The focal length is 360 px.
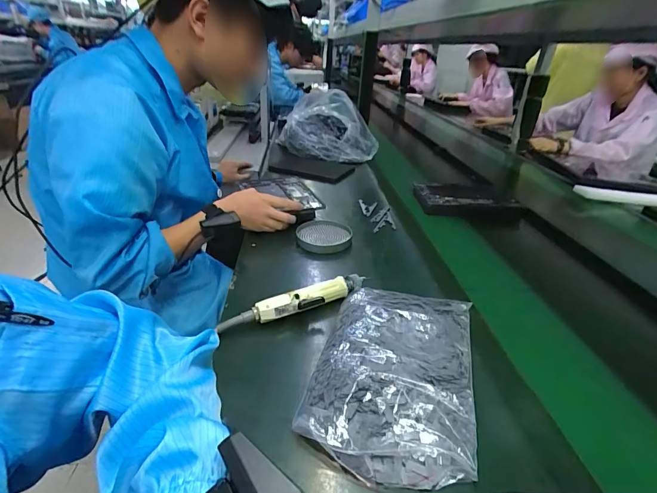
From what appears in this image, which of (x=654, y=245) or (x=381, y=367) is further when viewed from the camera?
(x=654, y=245)

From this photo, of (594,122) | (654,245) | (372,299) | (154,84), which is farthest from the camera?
(594,122)

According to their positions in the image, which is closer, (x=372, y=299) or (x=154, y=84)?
(x=372, y=299)

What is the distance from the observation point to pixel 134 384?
27.8 centimetres

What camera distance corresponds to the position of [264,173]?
1.176m

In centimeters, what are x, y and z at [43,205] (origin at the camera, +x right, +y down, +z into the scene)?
(-53.2, -7.6, 67.3)

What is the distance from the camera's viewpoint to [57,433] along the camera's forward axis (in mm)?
251

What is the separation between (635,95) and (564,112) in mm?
329

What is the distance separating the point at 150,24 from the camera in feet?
2.216

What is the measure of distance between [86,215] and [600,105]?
2.444 metres

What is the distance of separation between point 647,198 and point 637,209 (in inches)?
4.12

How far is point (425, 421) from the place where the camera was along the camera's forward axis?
0.376 m

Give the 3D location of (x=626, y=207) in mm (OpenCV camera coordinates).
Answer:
(850, -112, 1026)

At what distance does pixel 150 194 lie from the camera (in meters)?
0.609

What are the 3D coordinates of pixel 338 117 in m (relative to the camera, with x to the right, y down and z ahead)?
(0.036, -0.476, 1.326)

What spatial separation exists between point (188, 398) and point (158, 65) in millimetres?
590

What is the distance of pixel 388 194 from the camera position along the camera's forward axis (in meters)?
1.062

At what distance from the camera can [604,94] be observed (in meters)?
1.880

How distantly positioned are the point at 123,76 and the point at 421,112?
95.10 inches

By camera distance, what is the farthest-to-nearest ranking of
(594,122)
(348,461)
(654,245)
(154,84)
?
(594,122) > (654,245) > (154,84) > (348,461)

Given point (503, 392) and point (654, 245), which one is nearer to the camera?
point (503, 392)

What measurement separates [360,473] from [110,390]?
231 millimetres

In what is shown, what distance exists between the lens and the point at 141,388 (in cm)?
27.8
